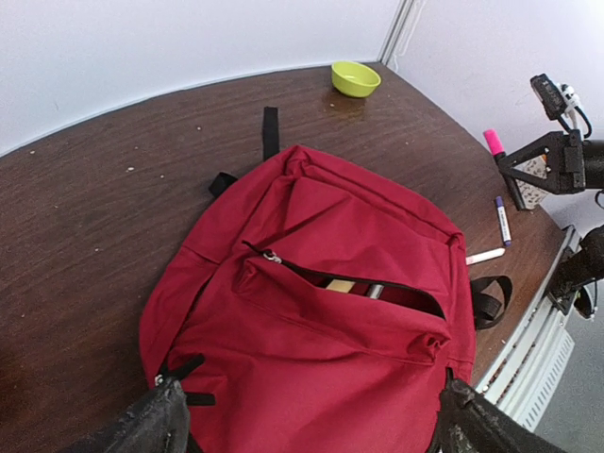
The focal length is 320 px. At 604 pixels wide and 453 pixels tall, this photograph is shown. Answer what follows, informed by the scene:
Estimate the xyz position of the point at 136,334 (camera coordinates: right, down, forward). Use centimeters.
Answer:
(-18.9, 10.7, 29.8)

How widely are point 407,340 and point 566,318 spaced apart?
410 mm

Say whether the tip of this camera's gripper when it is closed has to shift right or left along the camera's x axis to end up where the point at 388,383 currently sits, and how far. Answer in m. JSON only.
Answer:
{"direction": "right", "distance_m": 0.073}

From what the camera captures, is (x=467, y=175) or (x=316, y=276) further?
(x=467, y=175)

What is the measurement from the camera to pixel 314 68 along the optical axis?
0.709 metres

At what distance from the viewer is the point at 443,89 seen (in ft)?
2.579

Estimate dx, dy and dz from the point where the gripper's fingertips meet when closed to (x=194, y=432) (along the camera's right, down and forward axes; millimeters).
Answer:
(-98, 111, 126)

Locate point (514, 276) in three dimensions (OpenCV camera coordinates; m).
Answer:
(0.357, 0.071, 0.475)

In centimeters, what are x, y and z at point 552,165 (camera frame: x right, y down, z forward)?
(25.9, -7.5, 26.7)

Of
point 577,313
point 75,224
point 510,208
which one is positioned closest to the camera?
point 75,224

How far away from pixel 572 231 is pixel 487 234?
0.353m

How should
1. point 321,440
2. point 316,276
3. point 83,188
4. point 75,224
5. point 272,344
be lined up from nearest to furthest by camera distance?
1. point 321,440
2. point 272,344
3. point 316,276
4. point 75,224
5. point 83,188

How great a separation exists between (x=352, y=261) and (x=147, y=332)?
0.723ft

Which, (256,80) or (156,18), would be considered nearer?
(156,18)

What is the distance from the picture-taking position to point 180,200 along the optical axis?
1.332ft

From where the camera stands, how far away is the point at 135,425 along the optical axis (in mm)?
62

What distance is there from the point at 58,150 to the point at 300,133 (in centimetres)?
42.9

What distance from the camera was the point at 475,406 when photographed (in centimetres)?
7.1

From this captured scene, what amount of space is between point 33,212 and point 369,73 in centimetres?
71.2

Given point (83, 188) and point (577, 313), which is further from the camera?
point (577, 313)

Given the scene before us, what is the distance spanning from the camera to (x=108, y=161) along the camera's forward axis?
41.4 centimetres

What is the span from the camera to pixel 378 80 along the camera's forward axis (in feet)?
2.095

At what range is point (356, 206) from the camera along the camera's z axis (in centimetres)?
39.5

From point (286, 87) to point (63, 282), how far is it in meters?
0.551

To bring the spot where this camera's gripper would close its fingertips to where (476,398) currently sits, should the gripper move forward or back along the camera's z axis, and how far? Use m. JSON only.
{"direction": "back", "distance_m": 0.019}

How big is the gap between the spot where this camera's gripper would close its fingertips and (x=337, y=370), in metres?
0.198

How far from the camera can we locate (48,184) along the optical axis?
1.197 ft
